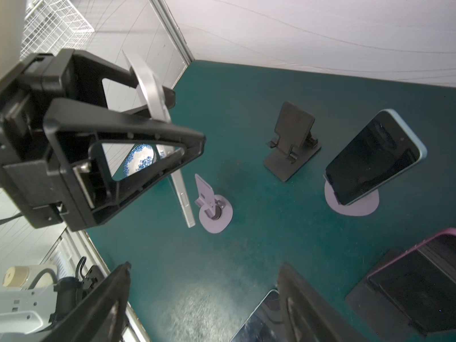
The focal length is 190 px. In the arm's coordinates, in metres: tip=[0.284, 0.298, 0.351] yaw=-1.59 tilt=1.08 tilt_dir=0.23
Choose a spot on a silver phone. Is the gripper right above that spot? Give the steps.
Silver phone: at (149, 85)
Where the gripper would land: (278, 287)
Error right in the picture ~ -0.003 m
Error up in the picture ~ 0.076 m
Picture right, in the arm's axes = (cos(yaw), sin(yaw)) = (cos(-1.59), sin(-1.59)) = (-0.019, -1.000)
Picture up, in the arm's axes = (-sin(yaw), cos(yaw)) = (1.000, -0.019)
Move = error right * picture right + error up * picture up = -0.003 * (-0.019, -1.000) + 0.076 * (1.000, -0.019) = (0.076, 0.002) m
Target = tip + move = (0.284, 0.298) + (0.076, 0.002) = (0.360, 0.300) m
Length of the move = sqrt(0.076**2 + 0.002**2) = 0.076 m
Lined up (within 0.02 m)? 0.076 >= 0.02, so no
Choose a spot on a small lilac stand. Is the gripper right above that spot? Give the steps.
Small lilac stand: at (211, 207)
Where the gripper would land: (278, 287)
Error right in the picture ~ -0.099 m
Error up in the picture ~ 0.136 m
Picture right, in the arm's axes = (cos(yaw), sin(yaw)) = (cos(-1.59), sin(-1.59)) = (-0.019, -1.000)
Picture up, in the arm's axes = (-sin(yaw), cos(yaw)) = (1.000, -0.019)
Move = error right * picture right + error up * picture up = -0.099 * (-0.019, -1.000) + 0.136 * (1.000, -0.019) = (0.138, 0.096) m
Target = tip + move = (0.284, 0.298) + (0.138, 0.096) = (0.422, 0.394) m
Length of the move = sqrt(0.138**2 + 0.096**2) = 0.168 m
Lined up (within 0.02 m)? 0.168 >= 0.02, so no
